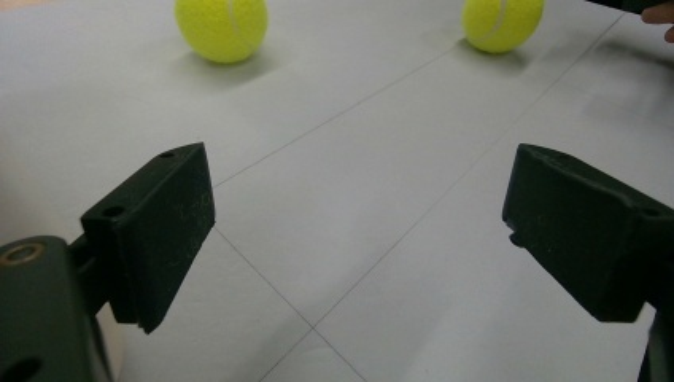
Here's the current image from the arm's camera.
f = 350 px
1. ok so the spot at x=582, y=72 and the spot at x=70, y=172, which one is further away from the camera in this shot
spot at x=582, y=72
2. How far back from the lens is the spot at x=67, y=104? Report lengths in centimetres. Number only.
21.8
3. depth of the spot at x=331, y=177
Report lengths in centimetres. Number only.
19.8
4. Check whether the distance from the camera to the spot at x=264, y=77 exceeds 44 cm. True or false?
false
